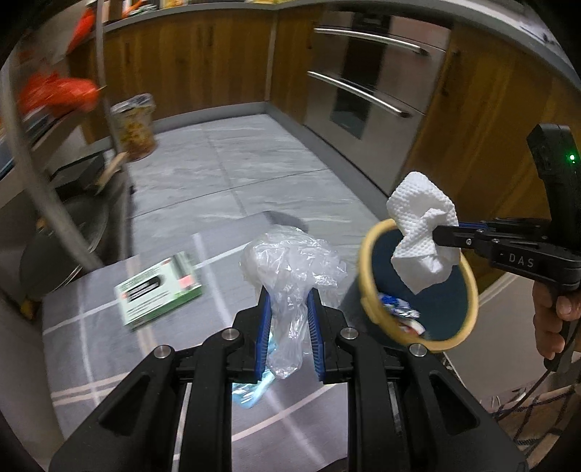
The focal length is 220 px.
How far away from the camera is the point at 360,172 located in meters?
0.793

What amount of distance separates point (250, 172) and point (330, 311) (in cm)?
87.0

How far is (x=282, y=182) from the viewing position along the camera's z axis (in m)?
0.865

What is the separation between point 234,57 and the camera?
0.951m

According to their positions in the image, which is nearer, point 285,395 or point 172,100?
point 285,395

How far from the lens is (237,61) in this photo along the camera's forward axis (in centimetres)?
98.0

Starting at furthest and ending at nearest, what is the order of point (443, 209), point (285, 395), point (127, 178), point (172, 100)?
point (172, 100) → point (127, 178) → point (285, 395) → point (443, 209)

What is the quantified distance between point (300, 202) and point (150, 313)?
0.639m

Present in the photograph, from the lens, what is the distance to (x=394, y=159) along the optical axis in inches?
24.48

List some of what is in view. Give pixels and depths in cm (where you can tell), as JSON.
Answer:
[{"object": "towel", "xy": [423, 232], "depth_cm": 17.4}, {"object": "green-and-white box", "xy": [158, 291], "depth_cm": 27.2}, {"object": "crumpled clear plastic bag", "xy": [291, 261]}, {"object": "grey checked mat", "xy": [109, 349]}]

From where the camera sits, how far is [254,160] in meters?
0.954

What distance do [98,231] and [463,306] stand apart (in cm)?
74.5

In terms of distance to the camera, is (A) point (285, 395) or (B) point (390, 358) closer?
(B) point (390, 358)

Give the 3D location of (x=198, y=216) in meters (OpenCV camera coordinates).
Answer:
(-0.302, -0.074, 0.705)

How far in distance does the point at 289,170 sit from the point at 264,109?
0.732 m

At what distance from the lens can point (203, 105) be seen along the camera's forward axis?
1.117 m

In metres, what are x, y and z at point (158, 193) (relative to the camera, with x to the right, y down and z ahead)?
(-0.511, -0.177, 0.760)

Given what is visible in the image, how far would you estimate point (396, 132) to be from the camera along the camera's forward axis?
57.1 centimetres
